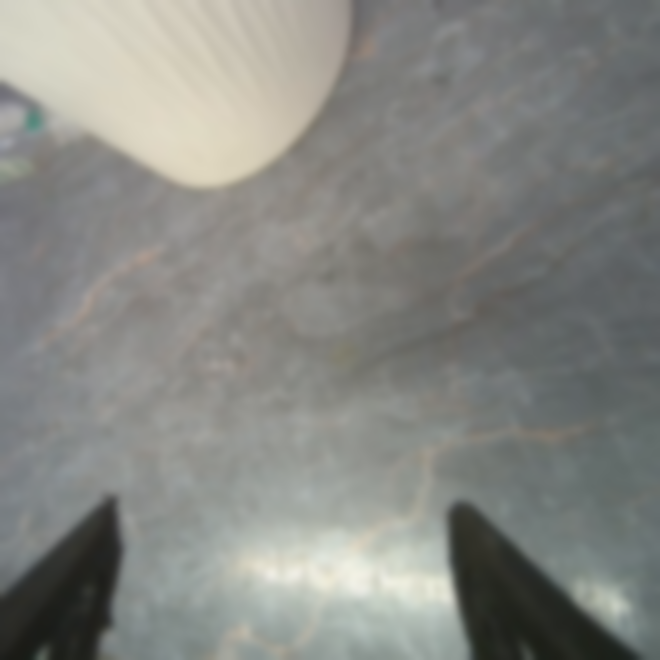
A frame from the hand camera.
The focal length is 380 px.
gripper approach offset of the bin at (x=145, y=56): 6.3 in
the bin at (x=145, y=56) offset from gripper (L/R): 2.6 in to the left
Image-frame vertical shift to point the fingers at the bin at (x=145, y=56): up
